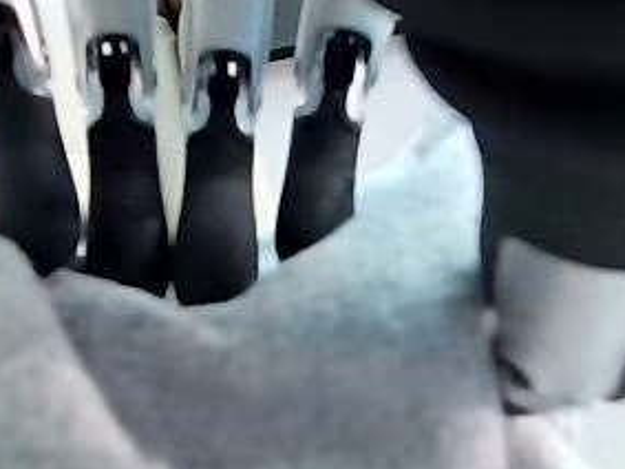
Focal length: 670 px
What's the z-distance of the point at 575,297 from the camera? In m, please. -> around 0.083 m
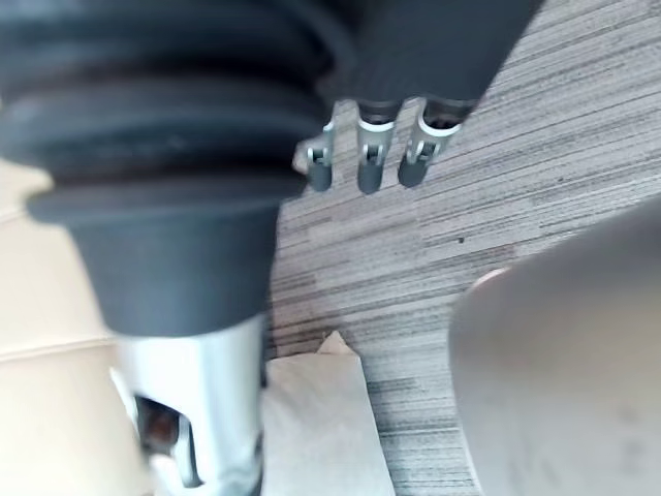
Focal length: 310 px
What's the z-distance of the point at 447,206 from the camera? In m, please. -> around 0.520 m
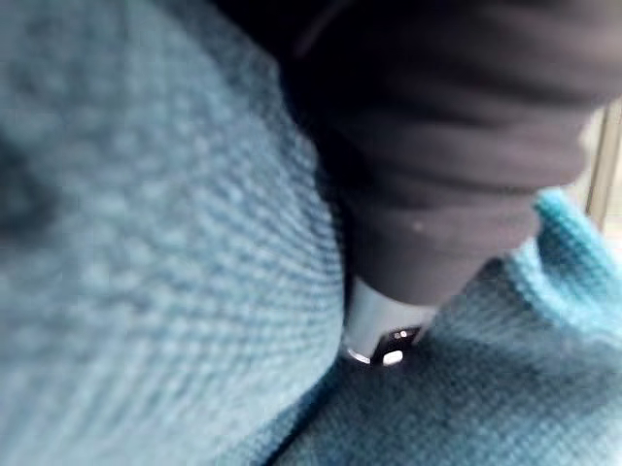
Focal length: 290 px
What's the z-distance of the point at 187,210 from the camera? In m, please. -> around 0.045 m
